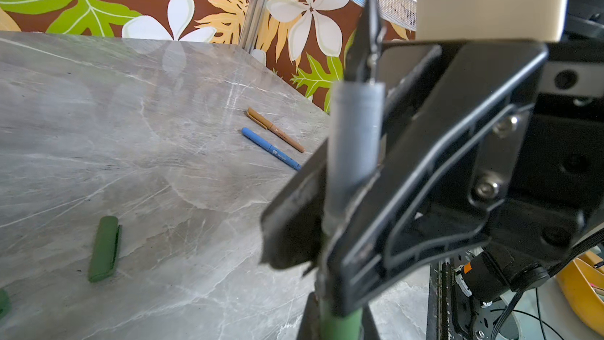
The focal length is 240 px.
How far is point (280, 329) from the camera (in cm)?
24.8
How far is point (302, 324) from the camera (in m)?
0.076
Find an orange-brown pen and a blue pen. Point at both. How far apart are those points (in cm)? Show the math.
Orange-brown pen: pixel (253, 114), depth ≈ 48.6 cm
Blue pen: pixel (257, 140), depth ≈ 43.5 cm
Difference across the image ≈ 5.9 cm
Depth difference = 48.6 - 43.5 = 5.1 cm
Straight-line distance = √(difference across the image² + depth difference²) = √(5.9² + 5.1²) = 7.8 cm
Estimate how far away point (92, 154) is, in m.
0.278
